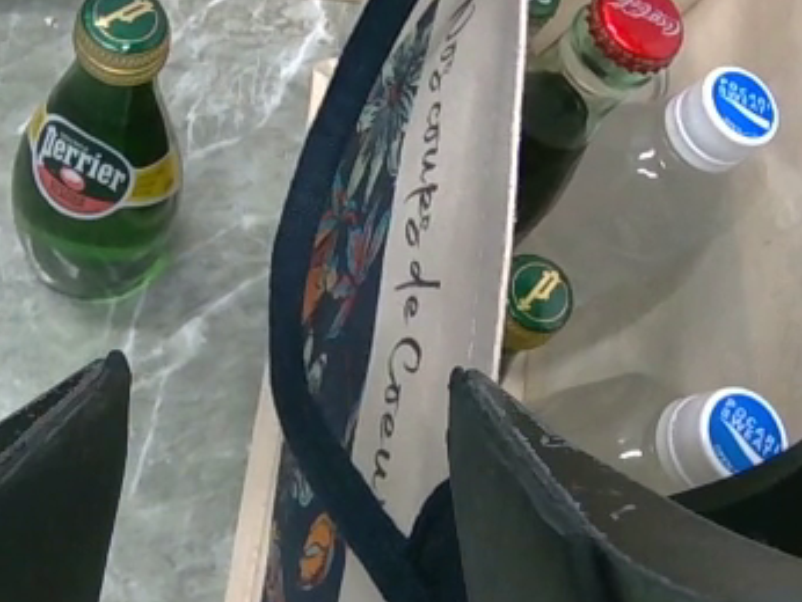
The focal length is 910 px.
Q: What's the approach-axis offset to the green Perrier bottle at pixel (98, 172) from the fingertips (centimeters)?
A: 14.6 cm
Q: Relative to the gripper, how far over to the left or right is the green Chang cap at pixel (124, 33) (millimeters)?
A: left 54 mm
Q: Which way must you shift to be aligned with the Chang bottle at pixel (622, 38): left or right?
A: right
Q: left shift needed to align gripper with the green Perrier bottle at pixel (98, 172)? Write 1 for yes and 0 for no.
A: 1
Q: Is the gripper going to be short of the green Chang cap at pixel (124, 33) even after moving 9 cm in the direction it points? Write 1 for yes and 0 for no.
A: 1
